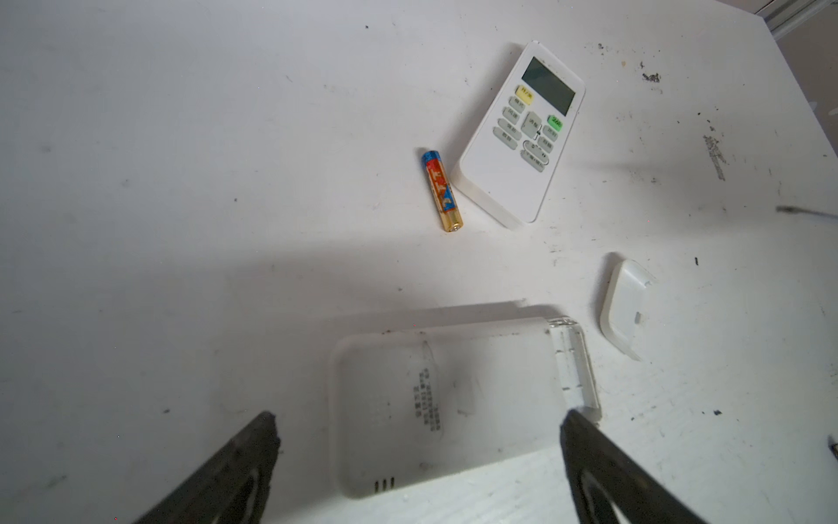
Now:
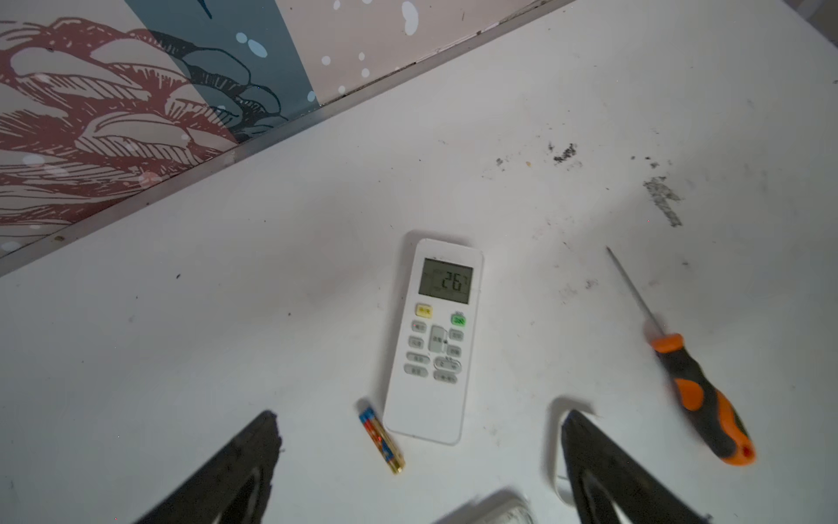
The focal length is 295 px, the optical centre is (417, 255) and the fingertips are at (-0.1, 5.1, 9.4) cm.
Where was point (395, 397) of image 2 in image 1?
[478, 149]
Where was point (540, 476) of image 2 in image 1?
[588, 310]
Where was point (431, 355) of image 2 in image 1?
[522, 135]
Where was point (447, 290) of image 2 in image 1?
[549, 93]
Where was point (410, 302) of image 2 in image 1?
[511, 83]
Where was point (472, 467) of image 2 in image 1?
[525, 270]
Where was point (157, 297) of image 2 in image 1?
out of view
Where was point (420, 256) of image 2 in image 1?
[529, 54]
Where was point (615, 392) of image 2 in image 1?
[661, 273]
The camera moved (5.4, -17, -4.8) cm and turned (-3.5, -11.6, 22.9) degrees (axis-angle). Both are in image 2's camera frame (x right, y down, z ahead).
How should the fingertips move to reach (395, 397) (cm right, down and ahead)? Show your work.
Match in image 1: (478, 149)
Lens distortion: small
With the camera's turn undone = (478, 149) rotated by (3.5, 11.6, -22.9) degrees = (490, 94)
Shift in y = 94 − 397 = -303 px
Pixels from centre = 94 − 255 = -161 px
Depth = (focal length × move down − pixels from centre × move ahead) / shift = (295 × (-17) − (-161) × (-4.8)) / (-303) = (-5015 − 772.8) / (-303) = -5787.8 / (-303) = 19.1 cm
Right of the camera ≈ -1.4 cm
Down from the camera ≈ 8.6 cm
From the fingertips = (right, down, depth) − fingertips = (-1.4, 8.6, 19.1) − (-0.1, 5.1, 9.4) = (-1.3, 3.5, 9.7) cm
Between the fingers? no
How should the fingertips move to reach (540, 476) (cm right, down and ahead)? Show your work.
Match in image 1: (588, 310)
Lens distortion: small
With the camera's turn undone = (588, 310) rotated by (3.5, 11.6, -22.9) degrees = (684, 204)
Shift in y = 204 − 476 = -272 px
Pixels from centre = 204 − 255 = -51 px
Depth = (focal length × move down − pixels from centre × move ahead) / shift = (295 × (-17) − (-51) × (-4.8)) / (-272) = (-5015 − 244.8) / (-272) = -5259.8 / (-272) = 19.3 cm
Right of the camera ≈ 8.1 cm
Down from the camera ≈ 13.5 cm
From the fingertips = (right, down, depth) − fingertips = (8.1, 13.5, 19.3) − (-0.1, 5.1, 9.4) = (8.2, 8.4, 9.9) cm
Between the fingers? no
